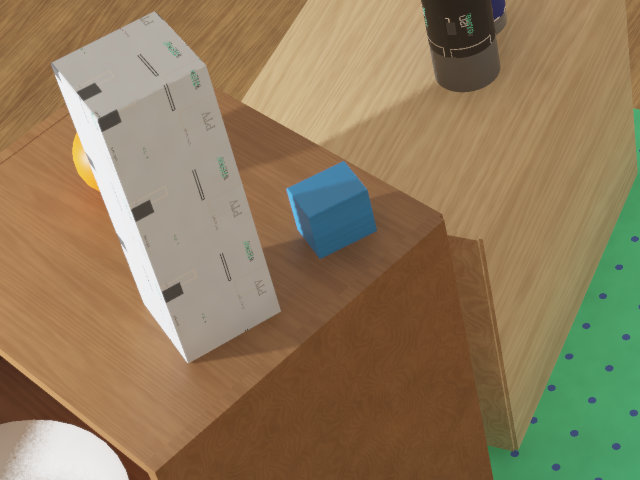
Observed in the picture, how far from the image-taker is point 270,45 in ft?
10.740

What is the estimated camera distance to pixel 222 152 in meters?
0.994

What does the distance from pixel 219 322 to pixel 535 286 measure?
51.6 cm

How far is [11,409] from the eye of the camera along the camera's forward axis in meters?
1.286

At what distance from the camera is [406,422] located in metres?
1.207

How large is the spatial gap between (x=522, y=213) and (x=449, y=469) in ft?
0.886

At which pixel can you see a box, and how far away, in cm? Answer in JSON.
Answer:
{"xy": [169, 182], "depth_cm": 98.6}

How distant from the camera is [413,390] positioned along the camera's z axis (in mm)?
1195

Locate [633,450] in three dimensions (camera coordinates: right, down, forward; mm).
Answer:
(288, 194, 1538)

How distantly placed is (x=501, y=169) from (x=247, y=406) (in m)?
0.438

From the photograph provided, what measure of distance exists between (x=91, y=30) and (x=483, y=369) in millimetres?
2096

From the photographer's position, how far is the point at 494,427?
5.076ft

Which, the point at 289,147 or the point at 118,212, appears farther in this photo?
the point at 289,147

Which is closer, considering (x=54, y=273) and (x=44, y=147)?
(x=54, y=273)

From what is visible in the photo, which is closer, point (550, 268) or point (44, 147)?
point (44, 147)

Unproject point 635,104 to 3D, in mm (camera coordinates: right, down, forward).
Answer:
(559, -240, 2962)

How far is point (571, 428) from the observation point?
1.569 m

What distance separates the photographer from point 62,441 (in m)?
1.236
